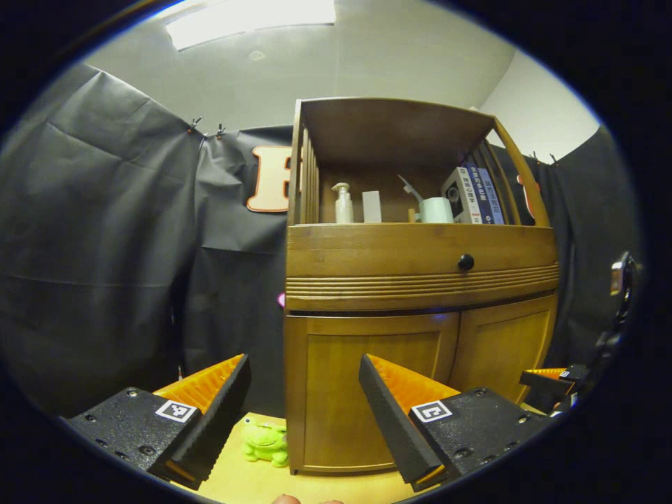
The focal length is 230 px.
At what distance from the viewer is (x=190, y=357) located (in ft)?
1.70

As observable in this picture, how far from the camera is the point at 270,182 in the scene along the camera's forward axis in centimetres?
76.5

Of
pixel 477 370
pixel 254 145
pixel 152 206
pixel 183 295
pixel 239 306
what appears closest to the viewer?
pixel 477 370

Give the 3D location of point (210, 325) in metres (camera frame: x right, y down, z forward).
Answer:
(-0.394, 0.269, 0.598)

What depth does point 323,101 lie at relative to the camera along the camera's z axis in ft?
1.49

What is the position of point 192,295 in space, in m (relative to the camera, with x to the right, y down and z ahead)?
(-0.440, 0.156, 0.576)

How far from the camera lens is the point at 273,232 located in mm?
725

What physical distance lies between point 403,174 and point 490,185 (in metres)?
0.32

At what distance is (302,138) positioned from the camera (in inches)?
18.74

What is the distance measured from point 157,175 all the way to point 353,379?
0.78m

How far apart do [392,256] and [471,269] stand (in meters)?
0.14

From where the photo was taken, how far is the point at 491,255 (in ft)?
1.05

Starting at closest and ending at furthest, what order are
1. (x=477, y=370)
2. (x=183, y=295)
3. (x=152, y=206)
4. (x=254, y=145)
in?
1. (x=477, y=370)
2. (x=152, y=206)
3. (x=183, y=295)
4. (x=254, y=145)

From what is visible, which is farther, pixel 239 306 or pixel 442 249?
pixel 239 306

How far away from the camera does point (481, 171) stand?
0.54m

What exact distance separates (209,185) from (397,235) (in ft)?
2.32

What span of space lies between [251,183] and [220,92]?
973mm

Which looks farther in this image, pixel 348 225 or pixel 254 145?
pixel 254 145

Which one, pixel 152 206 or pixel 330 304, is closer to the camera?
pixel 330 304

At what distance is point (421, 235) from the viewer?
1.068 feet

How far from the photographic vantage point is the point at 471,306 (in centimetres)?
31.6

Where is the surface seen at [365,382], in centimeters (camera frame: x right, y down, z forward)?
(2.4, 10.2, 13.0)

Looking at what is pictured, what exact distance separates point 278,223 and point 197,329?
484 mm
